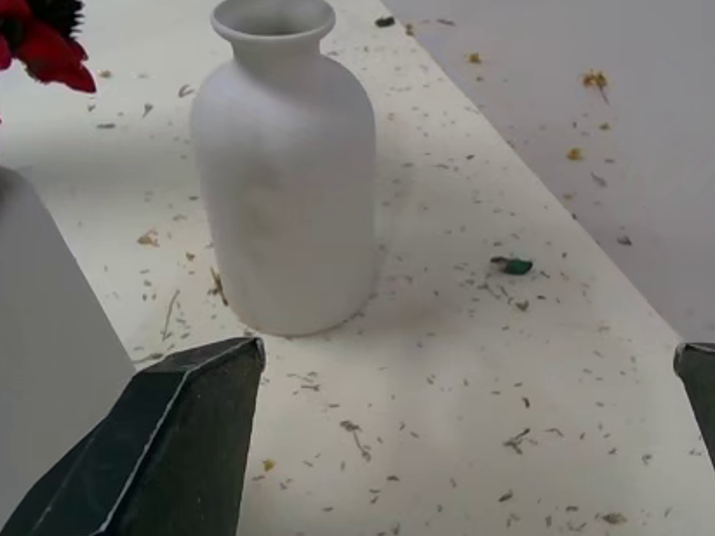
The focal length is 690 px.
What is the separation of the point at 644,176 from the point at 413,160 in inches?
5.84

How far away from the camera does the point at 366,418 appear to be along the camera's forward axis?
0.29 m

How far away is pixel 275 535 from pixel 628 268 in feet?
0.75

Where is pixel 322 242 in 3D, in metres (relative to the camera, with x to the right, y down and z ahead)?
(-0.014, -0.010, 0.288)

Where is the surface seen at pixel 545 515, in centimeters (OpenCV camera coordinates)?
(7.2, 9.5, 25.4)

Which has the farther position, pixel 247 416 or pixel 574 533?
pixel 574 533

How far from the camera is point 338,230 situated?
0.946 ft

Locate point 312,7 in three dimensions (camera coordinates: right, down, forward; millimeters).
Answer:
(-17, -101, 273)

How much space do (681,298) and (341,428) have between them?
0.19 meters

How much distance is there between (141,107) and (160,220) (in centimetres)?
12.7

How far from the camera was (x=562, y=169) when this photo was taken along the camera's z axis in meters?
0.43

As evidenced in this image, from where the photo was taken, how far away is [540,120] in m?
0.48

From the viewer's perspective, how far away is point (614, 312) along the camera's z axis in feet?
1.10

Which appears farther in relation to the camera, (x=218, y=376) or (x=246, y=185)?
(x=246, y=185)

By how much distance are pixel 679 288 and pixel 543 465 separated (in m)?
0.14

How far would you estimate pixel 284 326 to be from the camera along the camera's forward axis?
0.32 m

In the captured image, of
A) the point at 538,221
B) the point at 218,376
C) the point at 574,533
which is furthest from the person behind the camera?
the point at 538,221

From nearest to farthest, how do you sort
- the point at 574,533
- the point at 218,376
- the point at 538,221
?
the point at 218,376, the point at 574,533, the point at 538,221

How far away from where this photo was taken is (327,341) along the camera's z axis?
0.32 m

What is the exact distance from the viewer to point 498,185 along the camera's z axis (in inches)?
16.38

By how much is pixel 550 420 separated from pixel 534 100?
0.29 metres

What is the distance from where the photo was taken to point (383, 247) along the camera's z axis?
371 mm
